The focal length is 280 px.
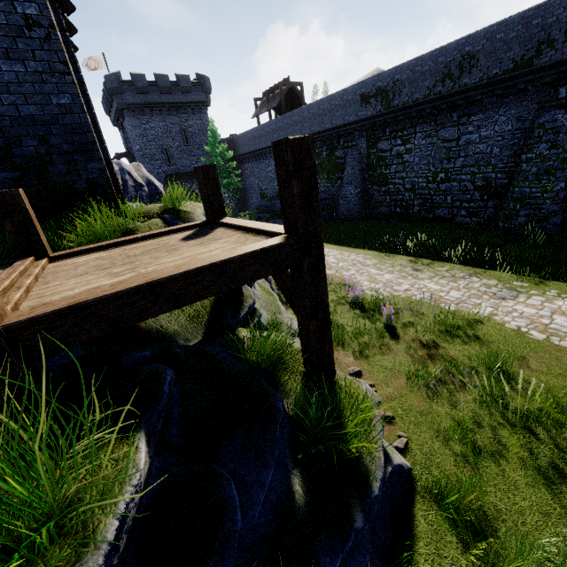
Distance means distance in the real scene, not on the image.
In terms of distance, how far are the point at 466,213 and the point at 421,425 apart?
713 inches

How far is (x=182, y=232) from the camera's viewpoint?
17.5 feet

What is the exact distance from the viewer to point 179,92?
34375 millimetres

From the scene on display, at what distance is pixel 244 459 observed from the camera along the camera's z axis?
270 cm

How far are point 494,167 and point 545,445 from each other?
17403 millimetres

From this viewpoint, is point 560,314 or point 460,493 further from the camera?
point 560,314

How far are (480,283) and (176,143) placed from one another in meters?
37.5

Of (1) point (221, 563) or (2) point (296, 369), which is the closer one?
(1) point (221, 563)

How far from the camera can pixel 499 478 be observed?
427 cm

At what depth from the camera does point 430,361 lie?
6809 mm

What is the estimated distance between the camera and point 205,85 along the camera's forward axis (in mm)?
35281

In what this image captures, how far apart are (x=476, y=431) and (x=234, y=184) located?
32.4 m

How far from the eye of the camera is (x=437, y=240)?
49.2 feet

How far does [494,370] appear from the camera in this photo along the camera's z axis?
5.96 m

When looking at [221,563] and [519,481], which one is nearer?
[221,563]

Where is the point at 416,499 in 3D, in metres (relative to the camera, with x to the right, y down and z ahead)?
(1.96, 3.17, 4.16)

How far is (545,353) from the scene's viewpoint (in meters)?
6.50

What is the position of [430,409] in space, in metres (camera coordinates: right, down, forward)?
(2.87, 2.47, 5.55)

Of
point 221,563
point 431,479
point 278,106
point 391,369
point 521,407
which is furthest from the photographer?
point 278,106

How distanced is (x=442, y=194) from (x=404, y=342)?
16361mm

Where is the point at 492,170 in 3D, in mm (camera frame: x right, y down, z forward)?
(12419, -6724, 16875)

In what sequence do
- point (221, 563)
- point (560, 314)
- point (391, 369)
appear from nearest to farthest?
point (221, 563), point (391, 369), point (560, 314)

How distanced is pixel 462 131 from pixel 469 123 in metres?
0.56
